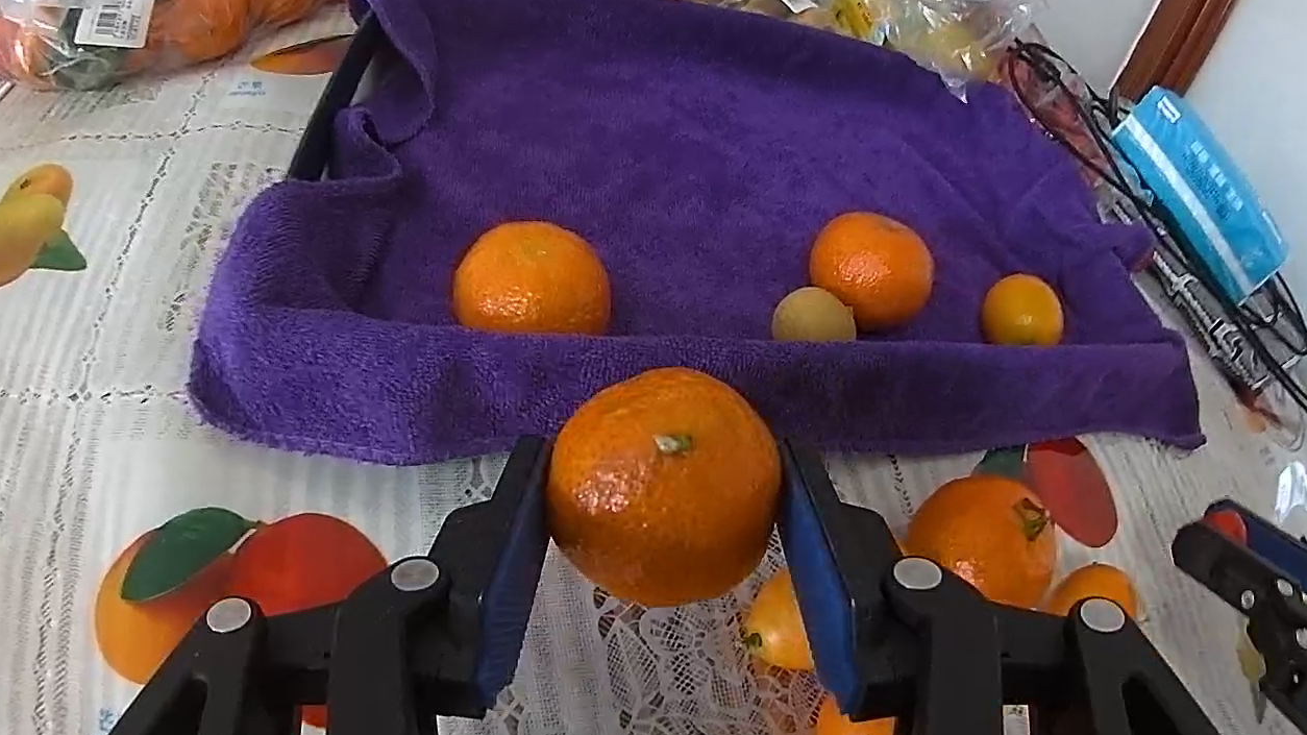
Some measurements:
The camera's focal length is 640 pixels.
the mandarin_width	1.5 inches
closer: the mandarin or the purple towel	the mandarin
